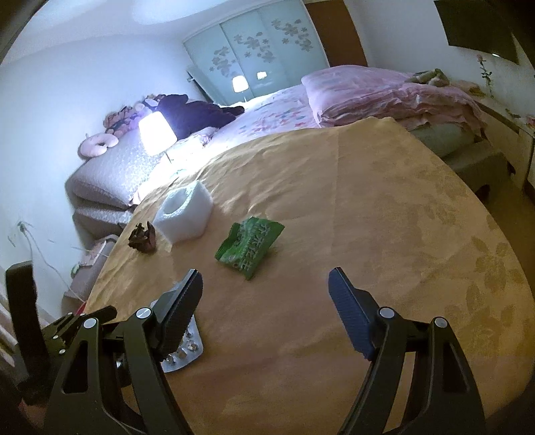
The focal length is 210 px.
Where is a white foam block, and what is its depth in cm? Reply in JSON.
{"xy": [183, 216], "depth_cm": 23.6}
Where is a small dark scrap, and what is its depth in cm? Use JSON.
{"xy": [142, 240], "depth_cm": 27.0}
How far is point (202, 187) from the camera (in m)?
0.283
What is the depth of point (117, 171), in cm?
100.4
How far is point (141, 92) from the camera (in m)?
1.627
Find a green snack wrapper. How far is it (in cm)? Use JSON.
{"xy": [249, 239], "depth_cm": 18.6}
